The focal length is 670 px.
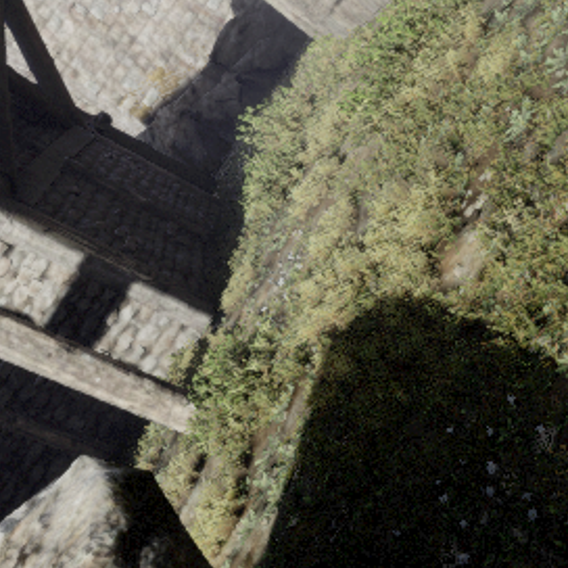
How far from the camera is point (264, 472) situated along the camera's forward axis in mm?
5554

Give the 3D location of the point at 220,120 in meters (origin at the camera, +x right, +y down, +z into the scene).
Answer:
(-1.67, -4.66, 19.14)

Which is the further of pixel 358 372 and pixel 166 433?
pixel 166 433

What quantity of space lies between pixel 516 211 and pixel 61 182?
28.7ft

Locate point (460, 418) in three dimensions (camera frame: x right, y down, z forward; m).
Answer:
(0.99, 0.74, 3.66)

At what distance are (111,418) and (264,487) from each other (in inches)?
226

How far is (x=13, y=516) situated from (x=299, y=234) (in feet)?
18.8

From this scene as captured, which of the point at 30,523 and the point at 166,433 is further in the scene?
the point at 166,433

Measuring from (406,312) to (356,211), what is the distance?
7.71 ft

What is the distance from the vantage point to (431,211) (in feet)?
15.7

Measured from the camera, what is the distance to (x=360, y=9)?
11370 millimetres

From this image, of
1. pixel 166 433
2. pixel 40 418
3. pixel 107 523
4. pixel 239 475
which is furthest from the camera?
pixel 40 418

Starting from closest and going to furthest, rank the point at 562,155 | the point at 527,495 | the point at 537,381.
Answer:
the point at 527,495, the point at 537,381, the point at 562,155

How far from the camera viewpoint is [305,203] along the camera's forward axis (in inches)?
328

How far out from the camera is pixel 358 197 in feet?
23.0

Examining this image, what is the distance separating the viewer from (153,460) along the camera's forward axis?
8710 millimetres

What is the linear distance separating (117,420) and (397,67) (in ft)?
22.0

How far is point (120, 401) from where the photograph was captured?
789cm

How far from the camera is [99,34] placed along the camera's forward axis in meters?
23.9

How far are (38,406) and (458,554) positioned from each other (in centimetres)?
846

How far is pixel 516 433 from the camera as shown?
3133 millimetres

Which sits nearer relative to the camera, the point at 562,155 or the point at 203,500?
the point at 562,155

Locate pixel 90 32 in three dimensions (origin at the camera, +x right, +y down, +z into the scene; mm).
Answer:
(-6421, -8702, 23845)
